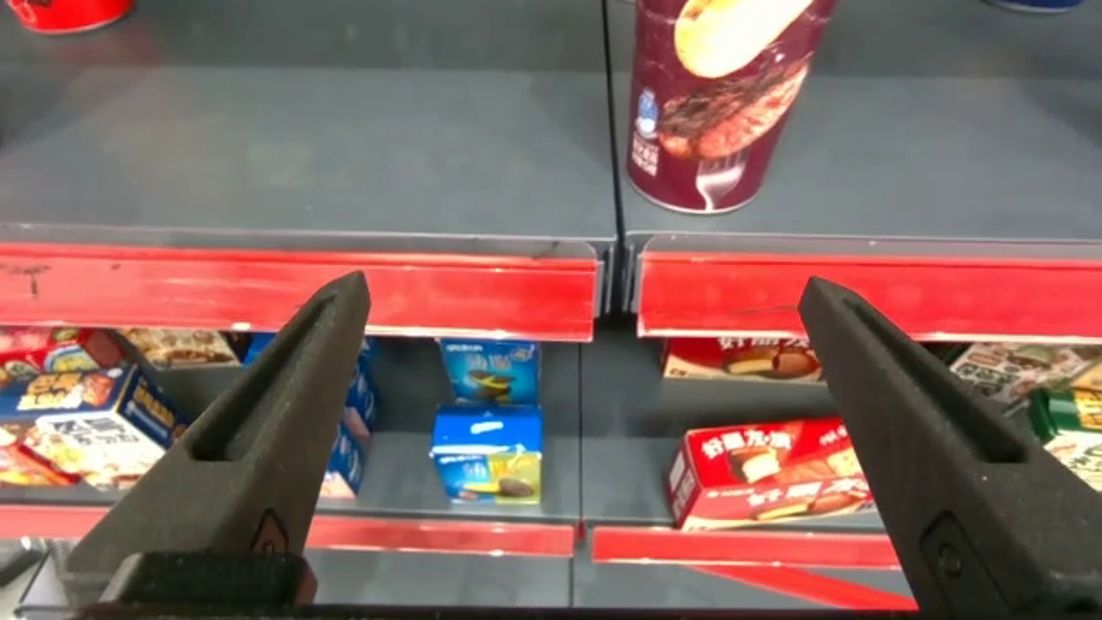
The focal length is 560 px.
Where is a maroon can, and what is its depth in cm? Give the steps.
Location: (713, 95)
Opposite edges: (631, 100), (791, 108)
Span in pixels = √((791 - 631)² + (108 - 100)²) = 160 px
Physical span ≈ 6.2 cm
Distance from the camera = focal length × physical span / span in pixels = 560 × 6.2 / 160 = 21.7 cm
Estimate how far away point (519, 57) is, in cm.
33.7
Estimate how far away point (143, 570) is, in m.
0.060
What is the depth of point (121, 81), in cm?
33.3
